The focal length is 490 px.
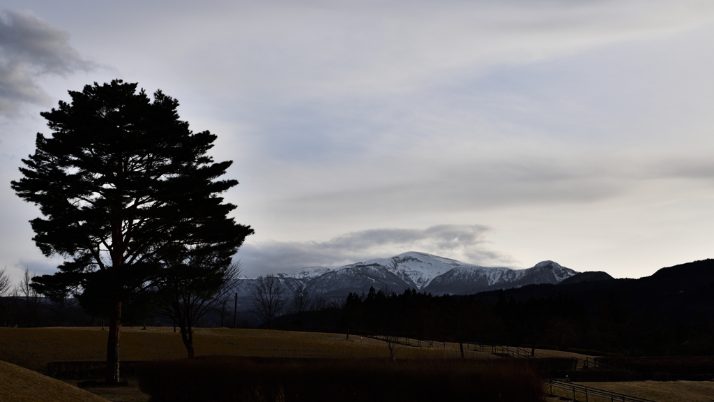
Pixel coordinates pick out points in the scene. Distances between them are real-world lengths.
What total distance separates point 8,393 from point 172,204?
15523 mm

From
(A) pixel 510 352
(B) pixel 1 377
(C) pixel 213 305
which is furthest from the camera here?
(A) pixel 510 352

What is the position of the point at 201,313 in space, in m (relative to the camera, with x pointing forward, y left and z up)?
(38.78, 12.26, -8.80)

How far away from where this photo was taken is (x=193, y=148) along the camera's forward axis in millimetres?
29969

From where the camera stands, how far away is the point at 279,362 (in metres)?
21.9

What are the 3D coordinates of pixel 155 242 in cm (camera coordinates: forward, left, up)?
(2866, 1173, -241)

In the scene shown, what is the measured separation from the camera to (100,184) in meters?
27.0

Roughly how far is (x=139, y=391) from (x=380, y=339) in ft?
160

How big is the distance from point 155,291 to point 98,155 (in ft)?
27.5

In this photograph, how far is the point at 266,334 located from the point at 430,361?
46206 mm

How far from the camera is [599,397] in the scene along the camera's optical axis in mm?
30547

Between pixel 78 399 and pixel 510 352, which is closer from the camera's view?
pixel 78 399

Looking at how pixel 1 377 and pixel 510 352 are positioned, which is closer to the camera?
pixel 1 377

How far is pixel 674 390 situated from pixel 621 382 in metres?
6.09

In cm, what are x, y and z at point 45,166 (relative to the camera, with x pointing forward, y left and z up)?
(2720, 1718, 190)

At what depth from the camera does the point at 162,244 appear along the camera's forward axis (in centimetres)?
2927

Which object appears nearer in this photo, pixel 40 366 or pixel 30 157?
pixel 30 157

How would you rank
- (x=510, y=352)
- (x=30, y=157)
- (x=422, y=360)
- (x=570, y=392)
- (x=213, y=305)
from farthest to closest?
1. (x=510, y=352)
2. (x=213, y=305)
3. (x=570, y=392)
4. (x=30, y=157)
5. (x=422, y=360)

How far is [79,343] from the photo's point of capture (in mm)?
42031

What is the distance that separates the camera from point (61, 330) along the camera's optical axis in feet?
151

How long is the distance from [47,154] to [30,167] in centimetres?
112

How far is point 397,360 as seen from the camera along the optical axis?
21.0 meters

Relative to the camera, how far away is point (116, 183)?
26.8 m
